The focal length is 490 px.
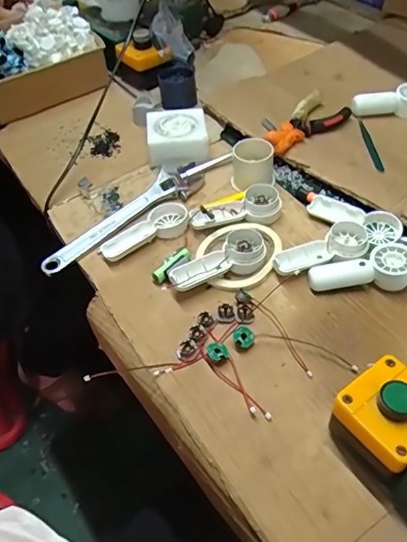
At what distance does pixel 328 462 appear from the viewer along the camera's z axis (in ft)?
1.300

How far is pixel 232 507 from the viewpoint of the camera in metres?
0.388

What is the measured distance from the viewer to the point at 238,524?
38.0 centimetres

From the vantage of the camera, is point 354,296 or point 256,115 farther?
point 256,115

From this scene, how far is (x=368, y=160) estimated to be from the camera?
642 mm

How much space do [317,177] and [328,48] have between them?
37.4cm

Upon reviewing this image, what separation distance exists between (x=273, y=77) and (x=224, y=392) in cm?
54.5

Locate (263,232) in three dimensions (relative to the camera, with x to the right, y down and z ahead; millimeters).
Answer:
(70, -45, 565)

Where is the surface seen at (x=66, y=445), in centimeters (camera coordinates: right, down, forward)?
(-33.6, 43.0, 120.8)

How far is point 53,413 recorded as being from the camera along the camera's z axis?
1205mm

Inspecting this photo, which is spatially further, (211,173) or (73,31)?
(73,31)

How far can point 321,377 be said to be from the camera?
1.466 feet

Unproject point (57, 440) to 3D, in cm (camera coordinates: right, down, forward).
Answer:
(-35.8, 41.7, 120.4)

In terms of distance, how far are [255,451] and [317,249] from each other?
0.236 metres

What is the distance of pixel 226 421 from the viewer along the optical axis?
16.82 inches

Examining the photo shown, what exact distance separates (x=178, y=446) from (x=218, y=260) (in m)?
0.196

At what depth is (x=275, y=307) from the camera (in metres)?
0.501

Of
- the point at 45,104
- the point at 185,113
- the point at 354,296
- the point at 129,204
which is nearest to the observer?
the point at 354,296

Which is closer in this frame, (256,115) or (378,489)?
(378,489)

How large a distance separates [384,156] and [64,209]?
0.430 meters

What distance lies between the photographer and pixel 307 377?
0.448 metres

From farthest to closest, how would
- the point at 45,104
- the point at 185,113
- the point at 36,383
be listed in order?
the point at 36,383 > the point at 45,104 > the point at 185,113

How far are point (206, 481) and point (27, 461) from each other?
843 mm
